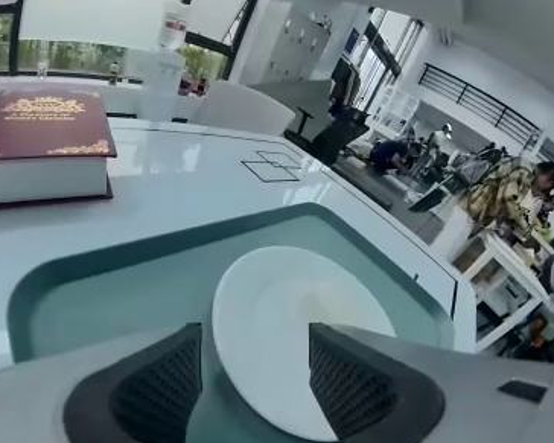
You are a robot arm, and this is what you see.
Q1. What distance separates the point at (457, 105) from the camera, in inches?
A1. 189.7 inches

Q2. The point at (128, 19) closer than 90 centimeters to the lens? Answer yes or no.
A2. no

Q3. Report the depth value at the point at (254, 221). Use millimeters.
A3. 239 millimeters

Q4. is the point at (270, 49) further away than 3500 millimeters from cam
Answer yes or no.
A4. no

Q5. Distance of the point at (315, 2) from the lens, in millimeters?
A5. 2576 millimeters

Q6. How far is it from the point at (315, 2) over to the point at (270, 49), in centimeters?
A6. 135.8 centimeters

